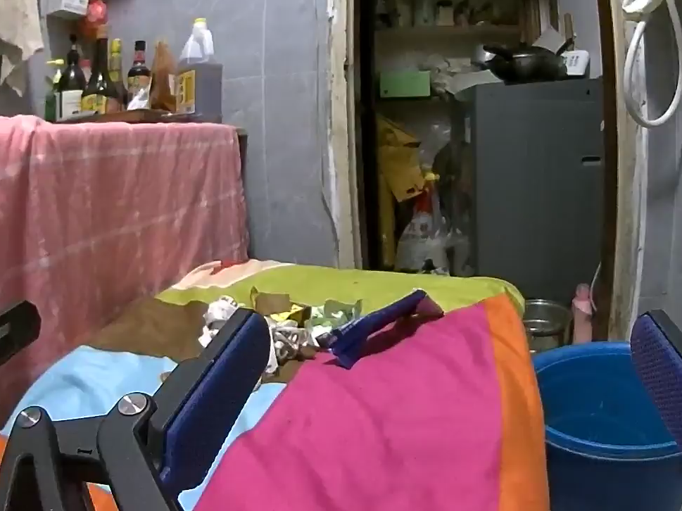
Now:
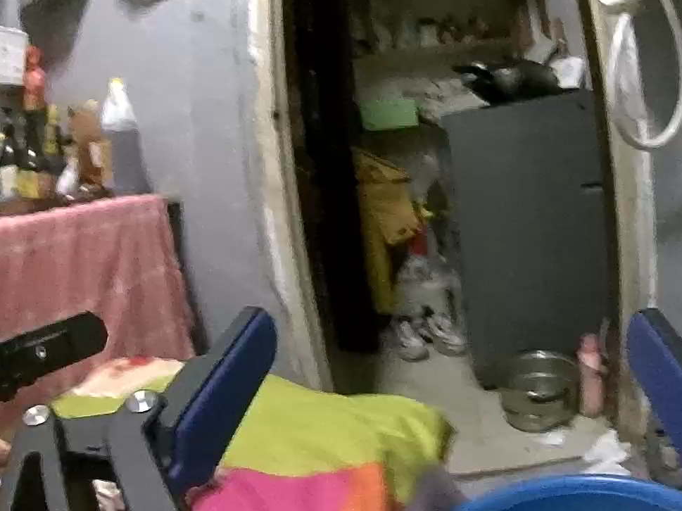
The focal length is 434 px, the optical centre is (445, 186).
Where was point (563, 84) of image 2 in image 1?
[569, 71]
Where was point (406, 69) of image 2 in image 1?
[419, 44]
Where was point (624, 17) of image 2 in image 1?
[641, 23]
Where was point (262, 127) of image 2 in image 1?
[334, 77]
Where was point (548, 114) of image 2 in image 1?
[558, 96]
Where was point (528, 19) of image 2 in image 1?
[538, 11]
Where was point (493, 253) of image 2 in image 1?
[504, 209]
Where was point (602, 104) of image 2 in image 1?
[613, 89]
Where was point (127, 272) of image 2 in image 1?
[210, 189]
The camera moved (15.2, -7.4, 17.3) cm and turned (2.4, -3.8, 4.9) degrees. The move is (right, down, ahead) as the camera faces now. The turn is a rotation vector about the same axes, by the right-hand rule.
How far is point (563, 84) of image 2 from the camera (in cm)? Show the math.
Match in image 1: (569, 71)
Lens distortion: too large to triangulate
Depth ≈ 141.6 cm
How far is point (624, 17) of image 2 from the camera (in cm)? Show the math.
Match in image 1: (641, 23)
Lens distortion: too large to triangulate
Depth ≈ 65.8 cm
